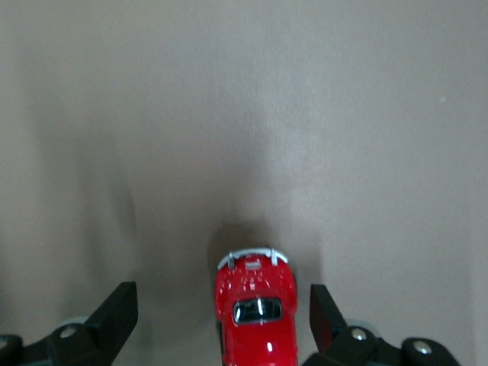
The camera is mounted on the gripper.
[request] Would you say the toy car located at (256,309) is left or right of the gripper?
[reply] right
